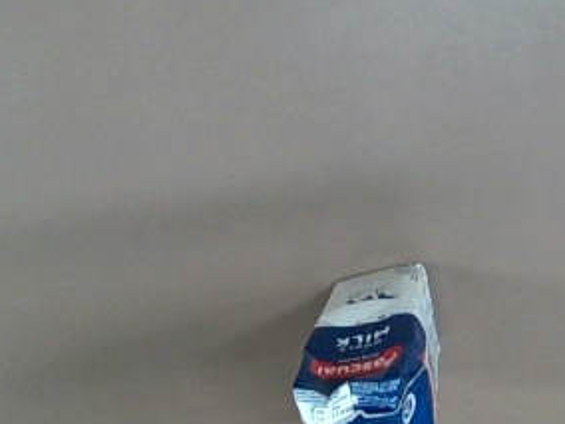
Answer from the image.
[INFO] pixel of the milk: 369,399
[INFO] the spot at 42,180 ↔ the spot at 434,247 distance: 12 inches
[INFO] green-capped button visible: N
